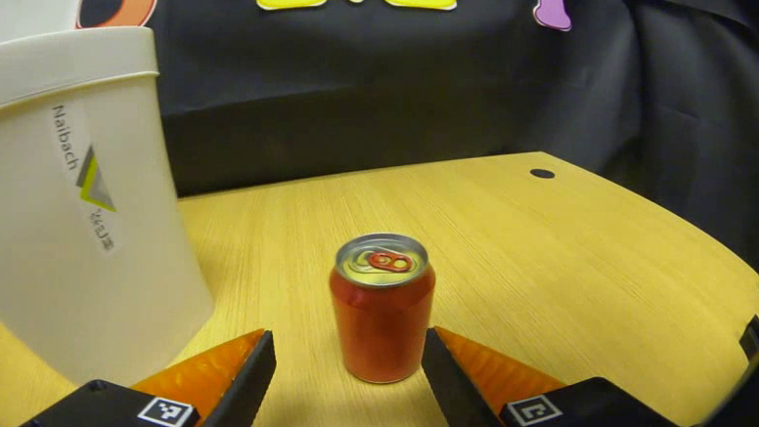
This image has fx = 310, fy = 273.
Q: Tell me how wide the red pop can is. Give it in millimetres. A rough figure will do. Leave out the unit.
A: 57
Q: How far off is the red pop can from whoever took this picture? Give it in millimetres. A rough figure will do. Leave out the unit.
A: 169
